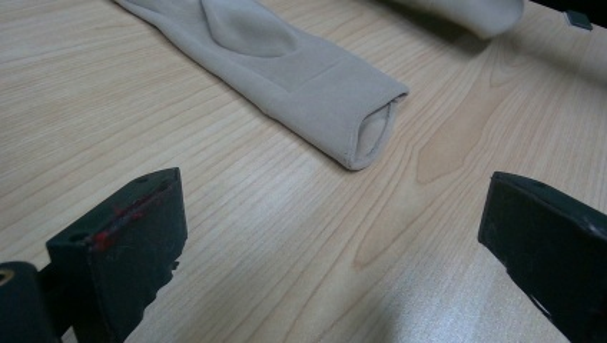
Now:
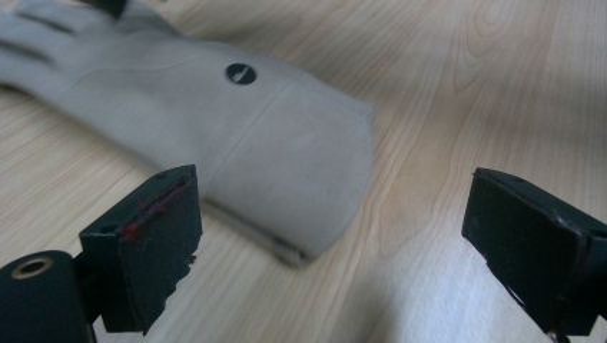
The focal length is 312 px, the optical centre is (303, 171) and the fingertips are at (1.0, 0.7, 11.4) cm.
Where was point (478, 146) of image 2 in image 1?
[507, 126]
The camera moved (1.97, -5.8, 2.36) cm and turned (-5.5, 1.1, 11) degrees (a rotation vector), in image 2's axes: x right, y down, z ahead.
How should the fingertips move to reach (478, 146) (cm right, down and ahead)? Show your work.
Match in image 1: (507, 126)
Lens distortion: small
Without the rotation = (507, 126) rotated by (5.5, -1.1, -11) degrees = (488, 57)
Disparity in y = 57 - 146 = -89 px
Pixels from centre = 57 - 171 = -114 px
Depth = (focal length · move down - pixels from centre · move ahead) / disparity = (312 · (-5.8) - (-114) · 2.36) / (-89) = (-1809.6 - (-269.04)) / (-89) = -1540.56 / (-89) = 17.3 cm
Right of the camera = (x - centre x) · depth / focal length = (478 - 303) · 17.3 / 312 = 9.7 cm
Down from the camera = (y - centre y) · depth / focal length = (146 - 171) · 17.3 / 312 = -1.4 cm
Offset = (right, down, depth) - fingertips = (9.7, -1.4, 17.3) - (1.0, 0.7, 11.4) = (8.7, -2.1, 5.9) cm
Would closing now pinch that exact spot? no
